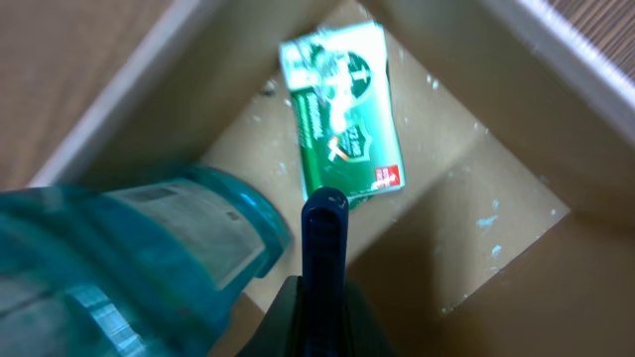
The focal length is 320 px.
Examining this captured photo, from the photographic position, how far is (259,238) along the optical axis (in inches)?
6.41

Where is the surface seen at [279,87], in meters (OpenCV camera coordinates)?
(-0.024, -0.056, 0.198)

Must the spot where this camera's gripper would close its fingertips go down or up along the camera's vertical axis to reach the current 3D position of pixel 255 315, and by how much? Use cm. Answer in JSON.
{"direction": "down", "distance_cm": 5.4}

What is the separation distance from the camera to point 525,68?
0.360 ft

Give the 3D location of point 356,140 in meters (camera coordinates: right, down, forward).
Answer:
(0.020, -0.020, 0.166)

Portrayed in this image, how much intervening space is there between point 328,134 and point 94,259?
0.11 metres

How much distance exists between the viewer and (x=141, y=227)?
0.342 feet

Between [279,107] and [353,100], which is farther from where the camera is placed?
[279,107]

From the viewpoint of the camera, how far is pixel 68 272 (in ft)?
0.26

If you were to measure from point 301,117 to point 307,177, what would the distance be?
0.105 feet

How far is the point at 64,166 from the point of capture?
0.367 ft

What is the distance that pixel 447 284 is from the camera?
196 mm

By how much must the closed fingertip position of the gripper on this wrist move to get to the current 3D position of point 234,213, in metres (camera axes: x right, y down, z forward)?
(-0.041, -0.017, 0.066)

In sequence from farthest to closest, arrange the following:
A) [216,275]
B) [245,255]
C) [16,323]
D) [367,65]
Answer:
1. [367,65]
2. [245,255]
3. [216,275]
4. [16,323]

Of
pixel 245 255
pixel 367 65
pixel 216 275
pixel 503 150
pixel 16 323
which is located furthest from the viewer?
pixel 503 150

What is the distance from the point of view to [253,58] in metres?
0.16

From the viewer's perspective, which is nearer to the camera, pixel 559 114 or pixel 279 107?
pixel 559 114

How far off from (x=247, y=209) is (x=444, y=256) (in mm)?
121

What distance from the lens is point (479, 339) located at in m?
0.16

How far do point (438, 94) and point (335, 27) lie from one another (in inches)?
2.84

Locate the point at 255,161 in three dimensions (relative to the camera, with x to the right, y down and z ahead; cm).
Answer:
(-4.0, -1.2, 20.4)

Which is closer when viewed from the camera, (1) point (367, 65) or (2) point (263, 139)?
(1) point (367, 65)

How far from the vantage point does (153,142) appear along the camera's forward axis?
14.4cm

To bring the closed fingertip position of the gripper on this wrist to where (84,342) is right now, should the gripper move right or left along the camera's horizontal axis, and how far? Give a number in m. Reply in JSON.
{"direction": "left", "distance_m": 0.054}

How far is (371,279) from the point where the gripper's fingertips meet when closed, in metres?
0.12

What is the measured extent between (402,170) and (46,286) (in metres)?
0.15
